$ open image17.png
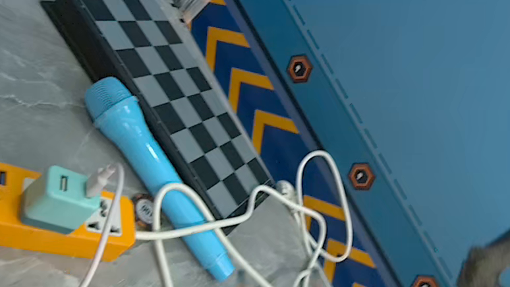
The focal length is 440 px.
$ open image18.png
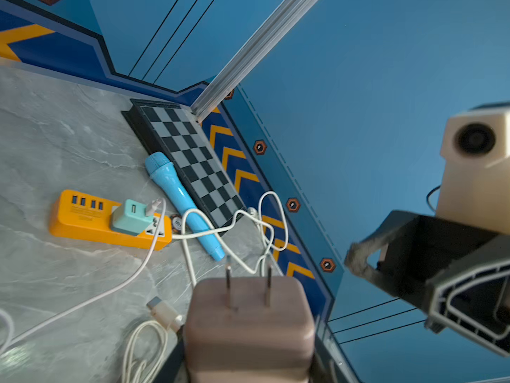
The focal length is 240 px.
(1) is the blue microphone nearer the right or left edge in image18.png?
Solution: left
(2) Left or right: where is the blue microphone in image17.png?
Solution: left
